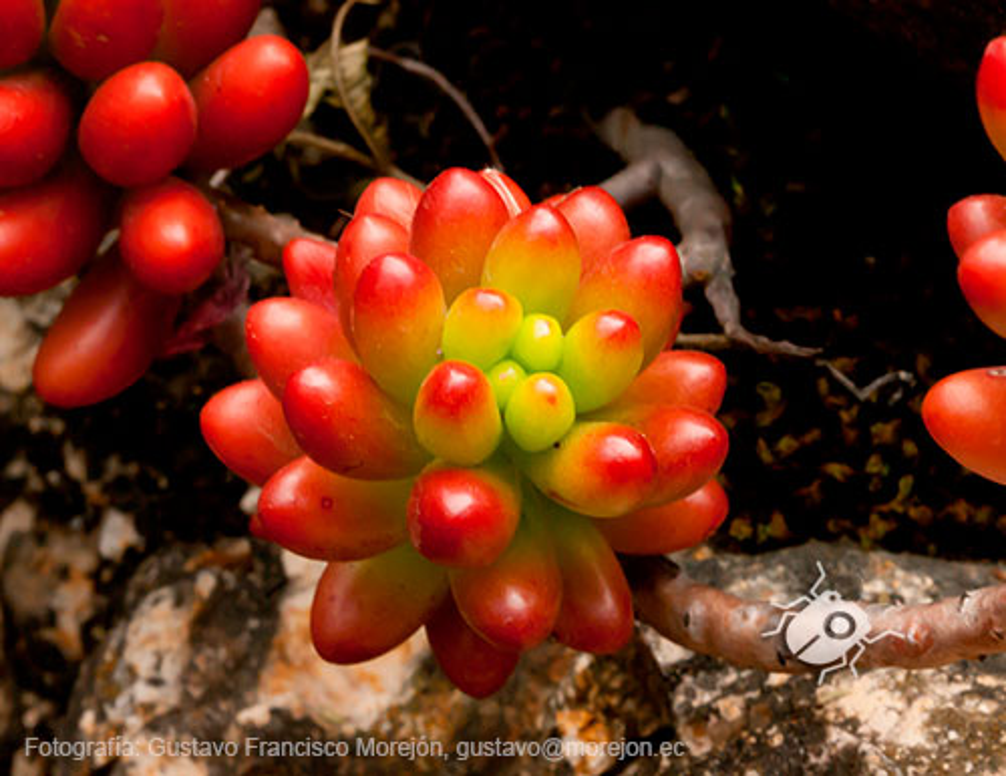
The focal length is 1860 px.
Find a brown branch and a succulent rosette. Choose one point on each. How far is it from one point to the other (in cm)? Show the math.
Brown branch: at (689, 216), depth ≈ 19.7 cm
Succulent rosette: at (475, 423), depth ≈ 14.4 cm
Offset across the image ≈ 3.0 cm
Depth offset = 19.7 - 14.4 = 5.3 cm
Distance = √(offset across the image² + depth offset²) = √(3.0² + 5.3²) = 6.1 cm
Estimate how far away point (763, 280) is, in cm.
20.5
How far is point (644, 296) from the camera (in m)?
0.152
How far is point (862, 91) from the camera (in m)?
0.201
